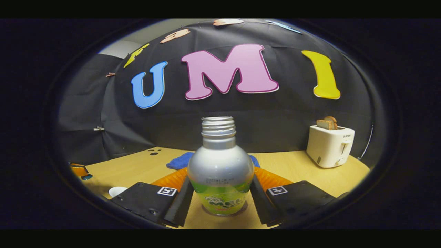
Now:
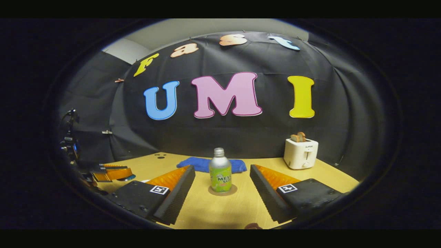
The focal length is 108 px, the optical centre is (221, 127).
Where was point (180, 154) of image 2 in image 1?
[177, 149]
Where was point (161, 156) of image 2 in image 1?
[155, 152]
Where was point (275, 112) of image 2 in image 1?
[295, 90]
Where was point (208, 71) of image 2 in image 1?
[201, 47]
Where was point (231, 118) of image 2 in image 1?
[236, 97]
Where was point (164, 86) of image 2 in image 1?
[151, 70]
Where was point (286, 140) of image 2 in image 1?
[312, 127]
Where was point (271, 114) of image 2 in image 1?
[290, 93]
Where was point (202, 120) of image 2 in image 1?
[196, 102]
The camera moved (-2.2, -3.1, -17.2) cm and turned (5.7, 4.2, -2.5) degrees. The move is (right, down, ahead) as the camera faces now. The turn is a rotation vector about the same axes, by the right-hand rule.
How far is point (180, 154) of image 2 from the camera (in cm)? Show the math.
Same point in image 1: (177, 149)
Lens distortion: too large to triangulate
Estimated depth ≈ 74.4 cm
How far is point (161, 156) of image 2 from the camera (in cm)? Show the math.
Same point in image 1: (155, 152)
Lens distortion: too large to triangulate
Estimated depth ≈ 70.7 cm
